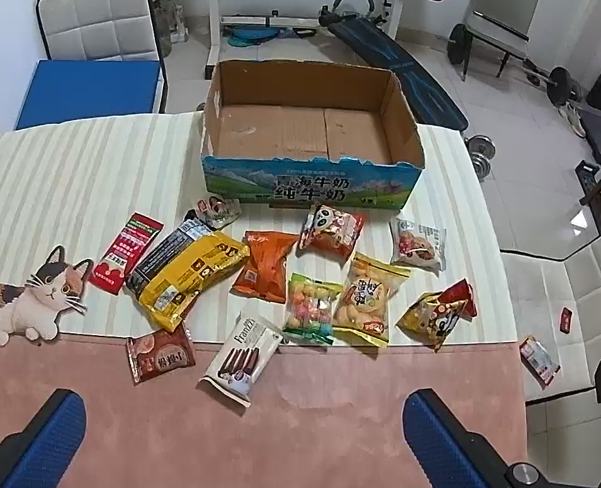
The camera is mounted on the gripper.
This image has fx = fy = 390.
Operator: Is the point at column 241, row 358 at less than 1000 millimetres from the camera?
Robot: yes
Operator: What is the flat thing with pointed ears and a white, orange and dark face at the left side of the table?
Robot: A cartoon cat picture
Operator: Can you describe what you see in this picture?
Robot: An open, empty cardboard box sits on a table covered with a striped cloth, with assorted snack packets spread in front of it and exercise equipment in the background.
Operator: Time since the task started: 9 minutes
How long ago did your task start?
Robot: The task started 9 minutes ago.
